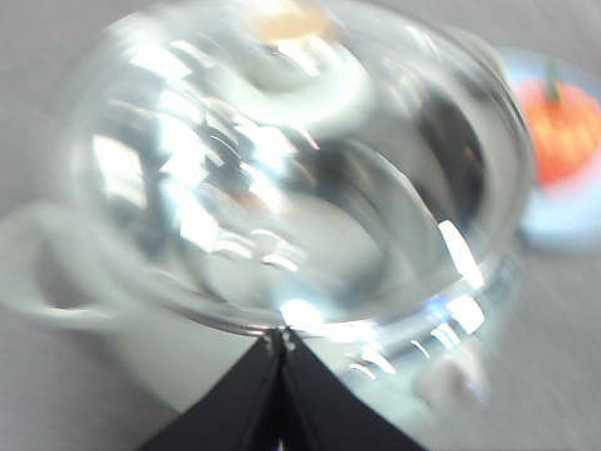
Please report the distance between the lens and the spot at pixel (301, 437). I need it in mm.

91 millimeters.

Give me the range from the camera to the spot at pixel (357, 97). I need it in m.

About 0.272 meters.

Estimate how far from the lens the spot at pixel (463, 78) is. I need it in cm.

About 34.3 centimeters from the camera.

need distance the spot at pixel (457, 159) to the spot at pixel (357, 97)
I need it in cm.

They're about 10.2 centimeters apart.

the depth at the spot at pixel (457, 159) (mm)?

Its depth is about 345 millimeters.

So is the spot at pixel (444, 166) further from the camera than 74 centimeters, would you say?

No.

